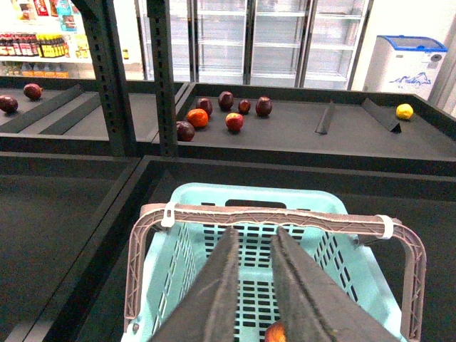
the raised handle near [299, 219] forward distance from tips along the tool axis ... 128mm
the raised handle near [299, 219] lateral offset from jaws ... 57mm to the right
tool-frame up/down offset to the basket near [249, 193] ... 199mm down
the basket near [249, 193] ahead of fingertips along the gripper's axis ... 323mm
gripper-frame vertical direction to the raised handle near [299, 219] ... down
